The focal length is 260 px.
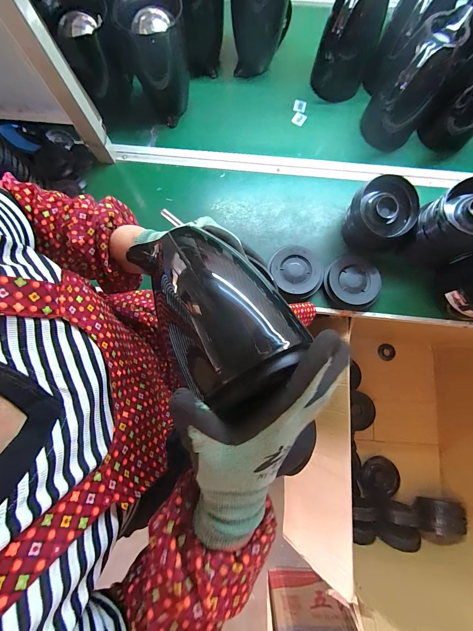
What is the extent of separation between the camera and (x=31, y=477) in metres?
0.191

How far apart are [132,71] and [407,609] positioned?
1426 mm

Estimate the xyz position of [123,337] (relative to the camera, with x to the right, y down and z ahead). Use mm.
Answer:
(-148, 29, 337)

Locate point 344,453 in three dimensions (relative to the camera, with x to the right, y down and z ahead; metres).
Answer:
(0.236, 0.301, 0.559)

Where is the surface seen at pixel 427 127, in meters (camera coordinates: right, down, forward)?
(0.439, -0.433, 0.594)

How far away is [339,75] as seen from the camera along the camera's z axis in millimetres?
645

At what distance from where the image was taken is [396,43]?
21.66 inches

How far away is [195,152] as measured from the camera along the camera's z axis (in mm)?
635

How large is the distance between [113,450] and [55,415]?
0.209ft

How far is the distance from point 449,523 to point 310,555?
1.529ft

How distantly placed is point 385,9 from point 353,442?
1064 millimetres

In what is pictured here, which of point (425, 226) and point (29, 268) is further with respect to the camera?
point (425, 226)

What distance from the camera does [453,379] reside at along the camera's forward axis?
2.855ft

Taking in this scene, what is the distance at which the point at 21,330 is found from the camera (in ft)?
0.745

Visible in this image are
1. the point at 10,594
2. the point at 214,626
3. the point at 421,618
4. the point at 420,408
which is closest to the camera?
the point at 10,594

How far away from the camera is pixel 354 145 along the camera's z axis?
2.156ft

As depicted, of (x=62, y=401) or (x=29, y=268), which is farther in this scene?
(x=29, y=268)

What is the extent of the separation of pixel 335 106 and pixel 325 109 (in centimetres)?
2.6

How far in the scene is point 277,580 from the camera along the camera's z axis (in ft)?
3.466

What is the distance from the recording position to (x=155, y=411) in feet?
1.082

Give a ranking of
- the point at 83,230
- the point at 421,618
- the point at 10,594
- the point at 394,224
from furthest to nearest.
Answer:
the point at 421,618 > the point at 394,224 > the point at 83,230 > the point at 10,594

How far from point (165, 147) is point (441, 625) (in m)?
1.259
